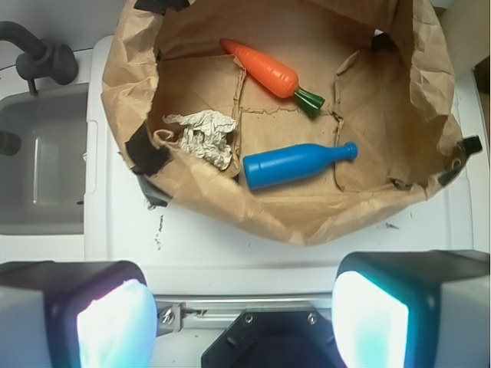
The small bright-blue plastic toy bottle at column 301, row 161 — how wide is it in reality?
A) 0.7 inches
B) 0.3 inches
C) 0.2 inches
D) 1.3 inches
D
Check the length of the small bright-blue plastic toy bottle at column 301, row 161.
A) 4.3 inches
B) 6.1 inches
A
